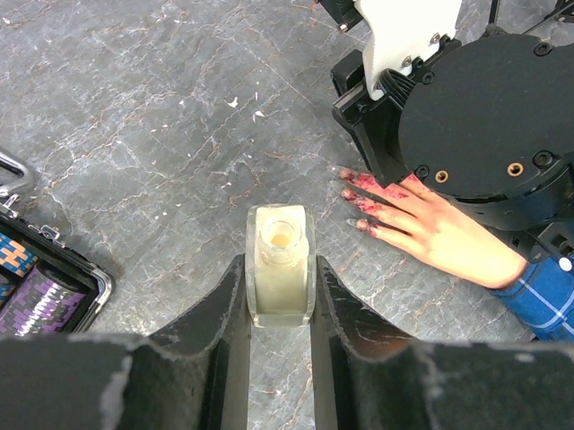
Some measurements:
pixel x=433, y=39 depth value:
0.205 m
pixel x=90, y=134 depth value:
0.325 m
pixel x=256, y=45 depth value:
0.369 m
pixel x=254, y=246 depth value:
0.124 m
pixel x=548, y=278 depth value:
0.342 m
